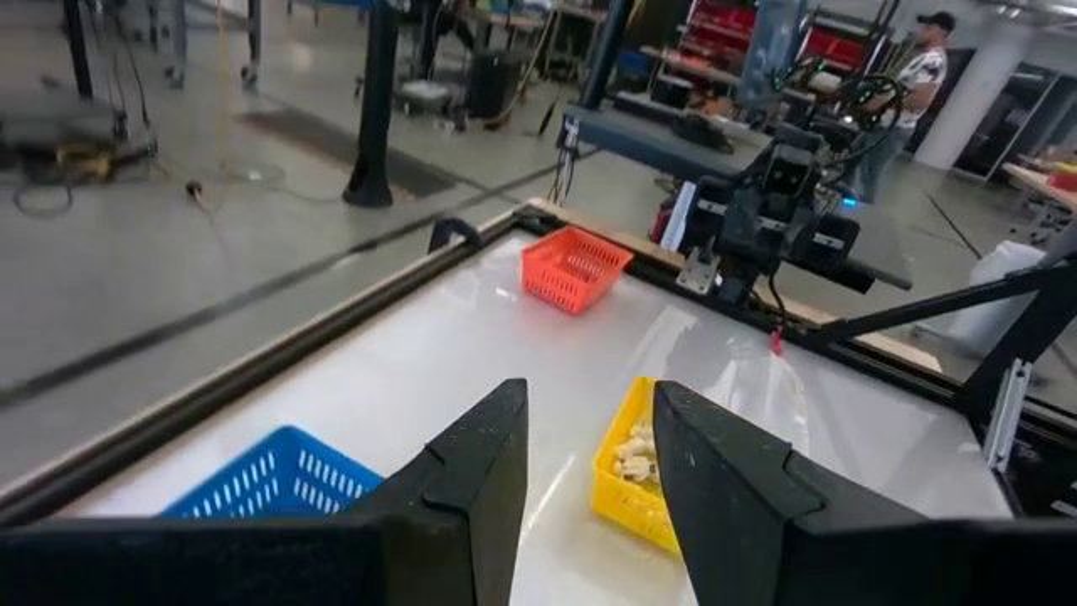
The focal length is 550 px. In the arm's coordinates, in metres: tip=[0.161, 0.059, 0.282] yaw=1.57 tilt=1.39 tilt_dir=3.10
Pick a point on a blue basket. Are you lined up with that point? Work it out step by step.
Blue basket: at (290, 478)
Where the gripper would land if lowered straight down: below the image
Gap right in the image ~ -0.132 m
Gap up in the image ~ 0.187 m
Image right, in the arm's axes = (cos(yaw), sin(yaw)) = (cos(1.57), sin(1.57)) = (0.001, 1.000)
Image up, in the arm's axes = (-sin(yaw), cos(yaw)) = (-1.000, 0.001)
Move = gap right * image right + gap up * image up = -0.132 * (0.001, 1.000) + 0.187 * (-1.000, 0.001) = (-0.187, -0.132) m
Target = tip + move = (0.161, 0.059) + (-0.187, -0.132) = (-0.026, -0.073) m
Length of the move = sqrt((-0.187)**2 + (-0.132)**2) = 0.229 m
Lined up (within 0.02 m)? 0.229 >= 0.02, so no
